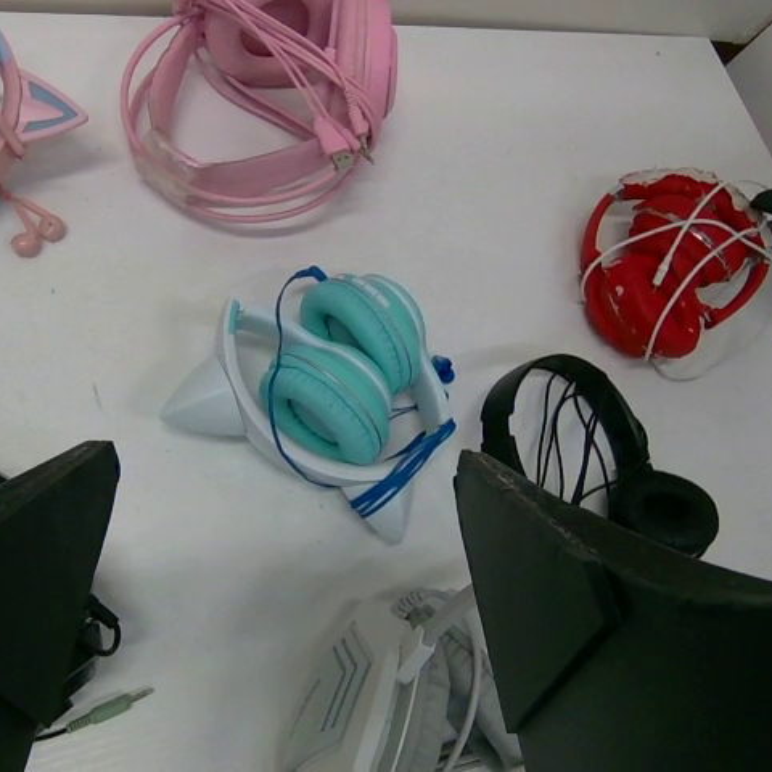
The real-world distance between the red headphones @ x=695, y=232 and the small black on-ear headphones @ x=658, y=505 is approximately 221 mm.
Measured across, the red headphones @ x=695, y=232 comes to 150 mm.
